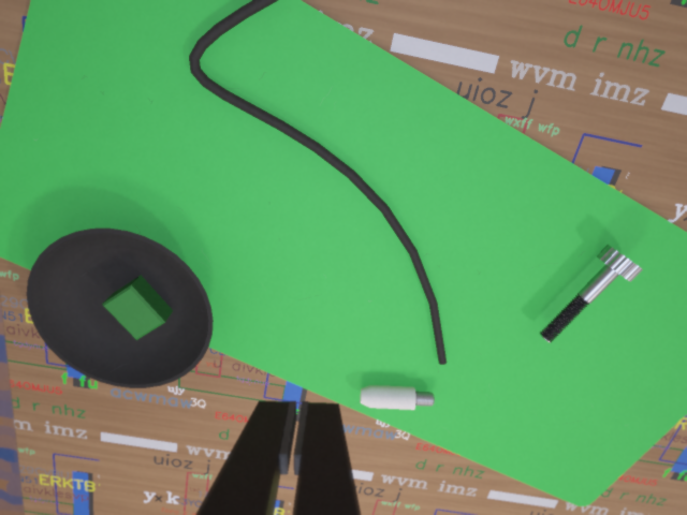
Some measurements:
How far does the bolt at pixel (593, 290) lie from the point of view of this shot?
286 mm.

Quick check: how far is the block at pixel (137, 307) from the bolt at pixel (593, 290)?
281 mm.

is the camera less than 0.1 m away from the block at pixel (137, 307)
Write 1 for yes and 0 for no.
0

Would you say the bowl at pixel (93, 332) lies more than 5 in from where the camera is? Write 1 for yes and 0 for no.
1

